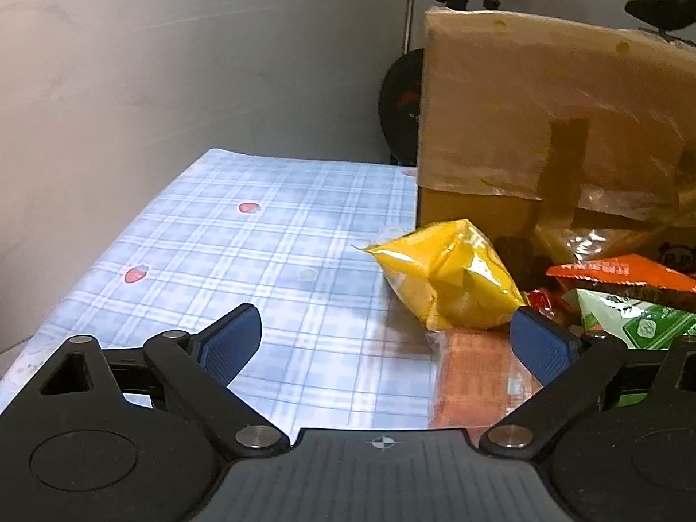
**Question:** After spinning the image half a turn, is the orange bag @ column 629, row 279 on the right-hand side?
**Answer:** no

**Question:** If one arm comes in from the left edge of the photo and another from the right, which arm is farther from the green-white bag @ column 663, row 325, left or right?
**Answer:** left

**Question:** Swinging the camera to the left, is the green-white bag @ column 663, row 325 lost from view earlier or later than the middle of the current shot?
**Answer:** earlier

